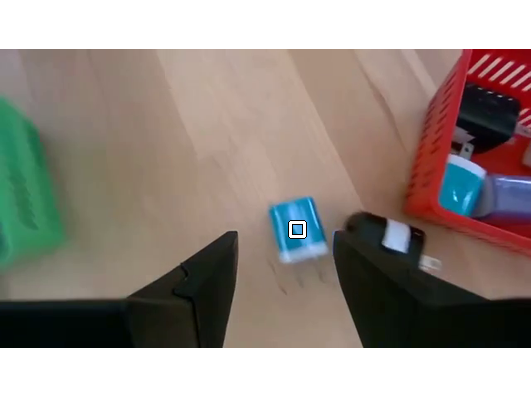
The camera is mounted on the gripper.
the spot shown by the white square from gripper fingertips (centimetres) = 4.4
